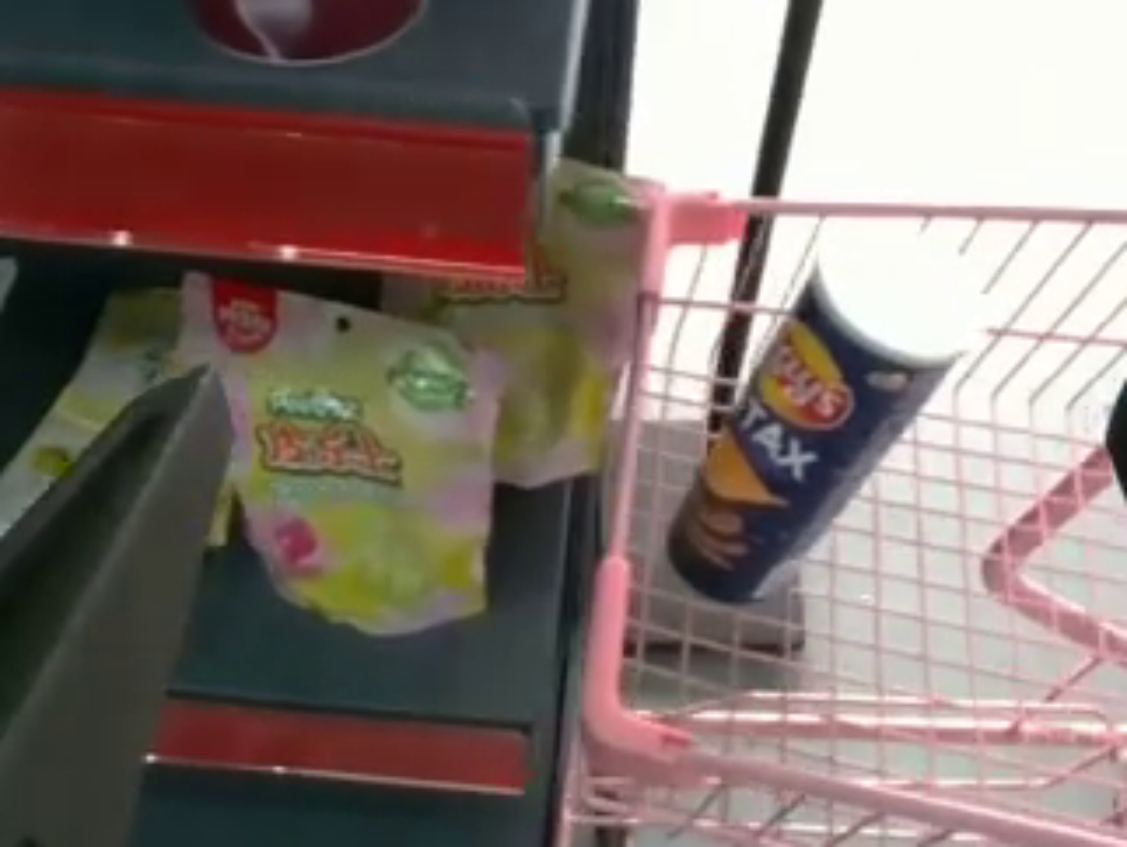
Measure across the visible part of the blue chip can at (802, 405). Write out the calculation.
True size ≈ 6.3 cm
Opposite edges: (749, 375), (883, 452)
Size in the image = √((883 − 749)² + (452 − 375)²) = 155 px
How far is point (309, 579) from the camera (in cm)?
64.1
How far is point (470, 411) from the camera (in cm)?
54.2
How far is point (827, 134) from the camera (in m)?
1.874
